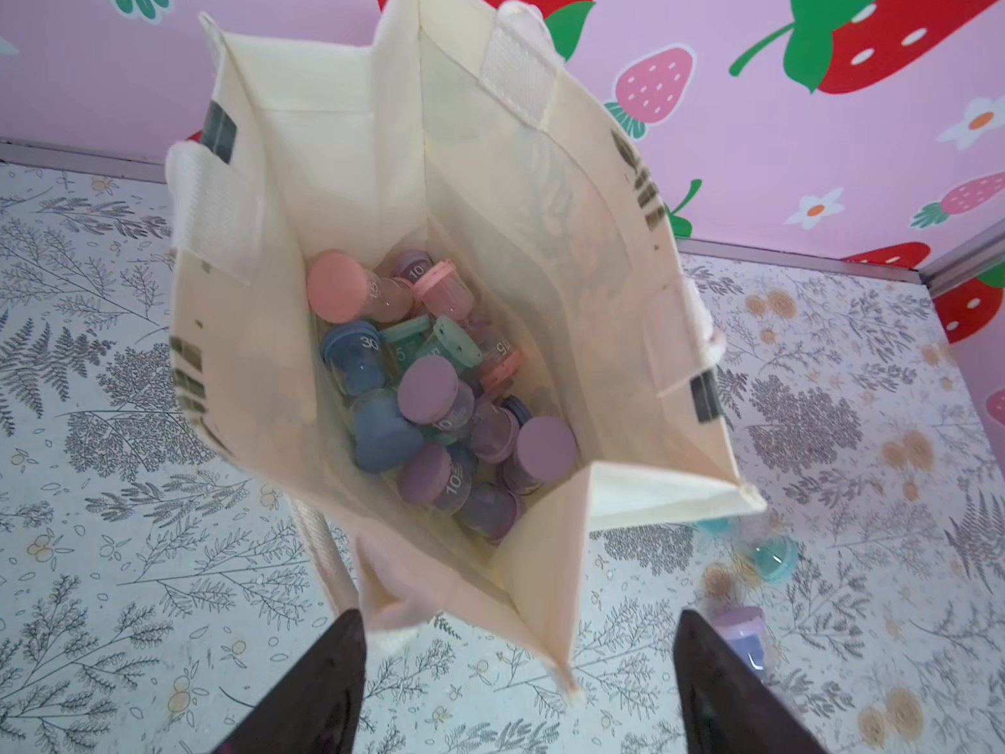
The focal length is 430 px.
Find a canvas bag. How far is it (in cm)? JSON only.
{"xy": [434, 138], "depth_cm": 27.2}
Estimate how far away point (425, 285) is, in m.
0.327
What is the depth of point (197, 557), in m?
0.320
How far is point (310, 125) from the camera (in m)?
0.214
